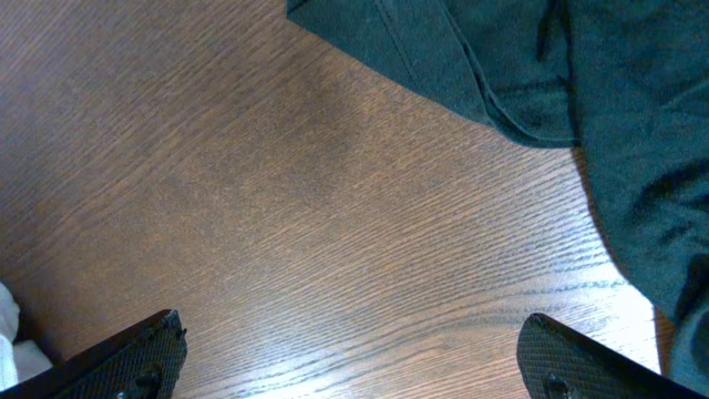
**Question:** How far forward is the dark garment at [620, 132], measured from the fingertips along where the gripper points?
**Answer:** The dark garment at [620, 132] is 0.078 meters ahead.

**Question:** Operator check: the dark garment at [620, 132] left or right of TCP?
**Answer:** My answer: right.

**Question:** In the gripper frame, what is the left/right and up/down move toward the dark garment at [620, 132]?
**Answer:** You'd move 0.114 meters right and 0.034 meters up.

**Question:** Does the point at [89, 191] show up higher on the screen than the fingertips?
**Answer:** Yes.

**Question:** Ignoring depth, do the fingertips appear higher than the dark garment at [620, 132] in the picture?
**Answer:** No.

